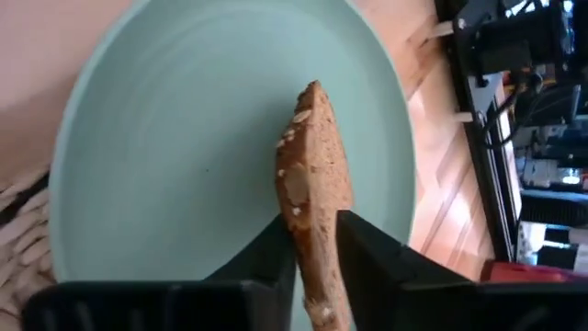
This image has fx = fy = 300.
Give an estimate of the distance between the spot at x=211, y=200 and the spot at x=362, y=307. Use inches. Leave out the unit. 3.2
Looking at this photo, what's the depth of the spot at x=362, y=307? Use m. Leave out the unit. 0.080
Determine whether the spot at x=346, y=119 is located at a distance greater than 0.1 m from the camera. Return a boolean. true
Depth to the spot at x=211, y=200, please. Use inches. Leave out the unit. 5.3
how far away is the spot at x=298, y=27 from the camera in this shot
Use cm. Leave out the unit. 14.8
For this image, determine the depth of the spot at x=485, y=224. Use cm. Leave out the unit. 46.1
